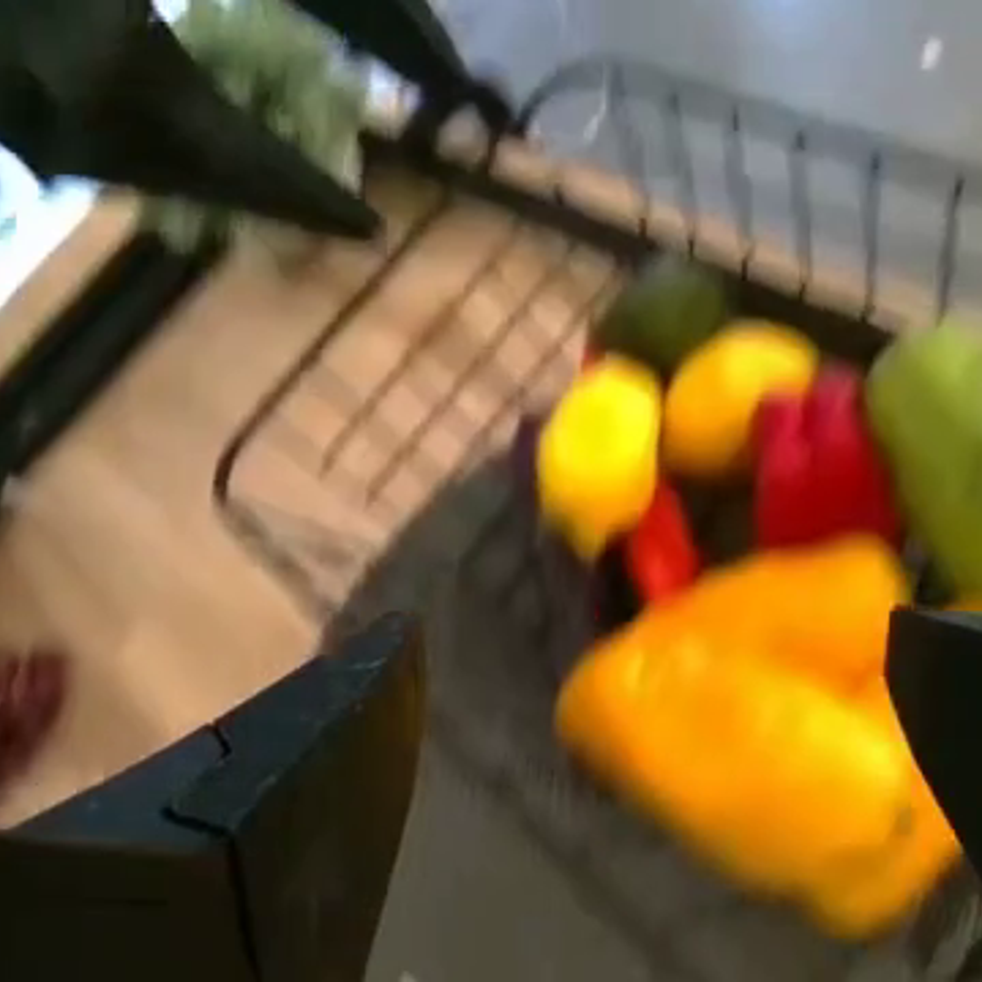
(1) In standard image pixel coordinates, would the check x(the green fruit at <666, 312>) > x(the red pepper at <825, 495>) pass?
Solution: No.
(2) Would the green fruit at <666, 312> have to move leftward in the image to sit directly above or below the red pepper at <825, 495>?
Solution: No.
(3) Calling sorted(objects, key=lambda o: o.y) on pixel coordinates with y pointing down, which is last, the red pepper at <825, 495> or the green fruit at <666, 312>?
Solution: The red pepper.
